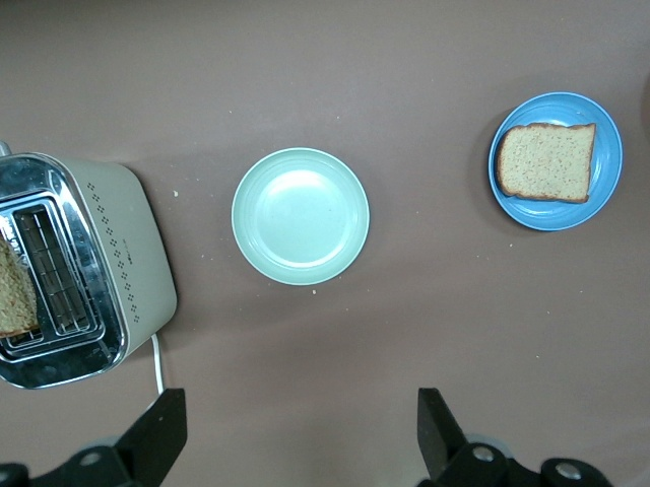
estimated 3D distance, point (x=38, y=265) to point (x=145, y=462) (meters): 0.396
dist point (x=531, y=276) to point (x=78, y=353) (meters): 0.622
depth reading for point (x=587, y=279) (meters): 0.614
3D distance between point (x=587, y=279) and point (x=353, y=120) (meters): 0.441
